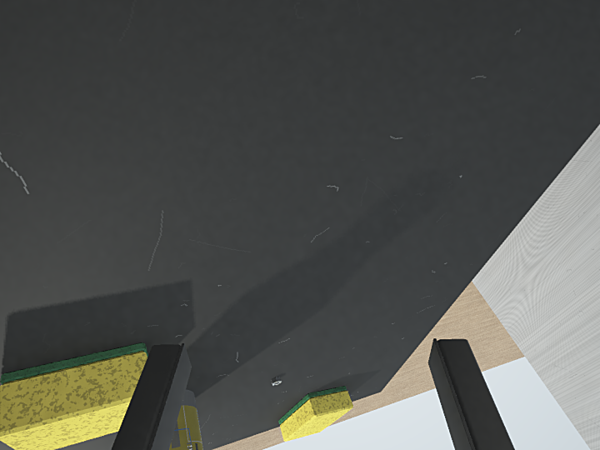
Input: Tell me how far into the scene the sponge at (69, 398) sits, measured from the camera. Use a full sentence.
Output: Relative to the camera, the sponge at (69, 398) sits at a depth of 24.3 cm.
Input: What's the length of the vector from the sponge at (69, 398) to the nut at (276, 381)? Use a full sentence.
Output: In the real scene, the sponge at (69, 398) and the nut at (276, 381) are separated by 22.3 cm, point to point.
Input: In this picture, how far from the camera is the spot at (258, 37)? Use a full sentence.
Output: The z-distance from the camera to the spot at (258, 37) is 13.9 cm.
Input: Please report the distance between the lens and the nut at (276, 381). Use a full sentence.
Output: In this image, the depth of the nut at (276, 381) is roughly 42.2 cm.
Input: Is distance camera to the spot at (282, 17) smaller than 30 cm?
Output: Yes
